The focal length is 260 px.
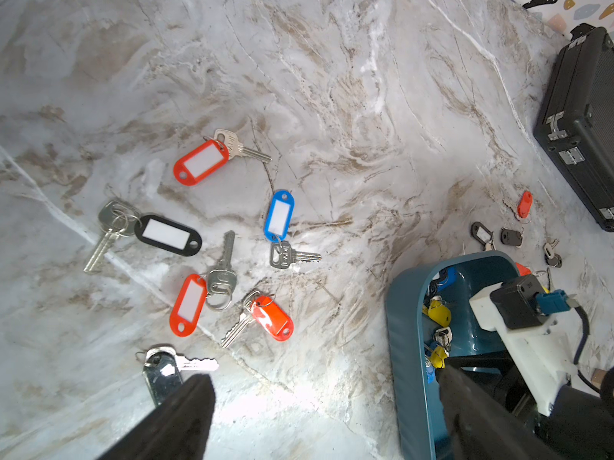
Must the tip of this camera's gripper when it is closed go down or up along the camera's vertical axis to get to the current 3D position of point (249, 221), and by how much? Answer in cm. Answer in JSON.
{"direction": "up", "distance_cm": 6.0}

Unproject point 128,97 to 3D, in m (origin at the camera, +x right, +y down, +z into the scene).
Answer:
(-0.139, -0.097, 0.220)

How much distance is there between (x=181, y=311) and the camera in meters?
0.197

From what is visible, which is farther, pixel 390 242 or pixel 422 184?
pixel 422 184

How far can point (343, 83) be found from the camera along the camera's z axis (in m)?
0.291

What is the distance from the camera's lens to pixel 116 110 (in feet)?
0.710

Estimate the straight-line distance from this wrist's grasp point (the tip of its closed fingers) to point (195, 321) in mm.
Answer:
145

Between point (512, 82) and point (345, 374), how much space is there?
1.618 ft

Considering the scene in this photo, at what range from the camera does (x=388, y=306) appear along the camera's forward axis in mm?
276

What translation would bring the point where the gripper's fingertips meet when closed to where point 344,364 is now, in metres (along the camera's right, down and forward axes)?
(0.033, 0.079, 0.172)

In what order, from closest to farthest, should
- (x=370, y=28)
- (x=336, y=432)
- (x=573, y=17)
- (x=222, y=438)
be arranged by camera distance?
(x=222, y=438), (x=336, y=432), (x=370, y=28), (x=573, y=17)

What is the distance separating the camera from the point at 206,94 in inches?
9.45

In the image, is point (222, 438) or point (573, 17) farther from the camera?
point (573, 17)

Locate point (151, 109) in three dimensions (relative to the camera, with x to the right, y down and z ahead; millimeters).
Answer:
(-125, -91, 225)

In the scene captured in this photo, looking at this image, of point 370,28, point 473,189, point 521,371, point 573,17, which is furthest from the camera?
point 573,17

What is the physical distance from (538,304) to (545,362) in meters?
0.042

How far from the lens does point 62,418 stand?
19.0cm

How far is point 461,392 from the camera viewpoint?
0.074 meters

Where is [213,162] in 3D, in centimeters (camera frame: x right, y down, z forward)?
(-8.0, -5.4, 23.4)

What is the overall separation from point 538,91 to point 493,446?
23.25 inches

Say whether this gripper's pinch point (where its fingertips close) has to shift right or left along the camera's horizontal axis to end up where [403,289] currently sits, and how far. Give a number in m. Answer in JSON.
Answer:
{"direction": "right", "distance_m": 0.090}

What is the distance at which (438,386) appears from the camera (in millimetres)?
304

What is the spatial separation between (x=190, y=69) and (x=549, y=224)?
1.859 feet

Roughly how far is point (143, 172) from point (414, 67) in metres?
0.329

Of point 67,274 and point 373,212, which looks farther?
point 373,212

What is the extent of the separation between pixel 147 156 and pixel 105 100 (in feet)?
0.152

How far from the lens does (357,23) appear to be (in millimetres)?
304
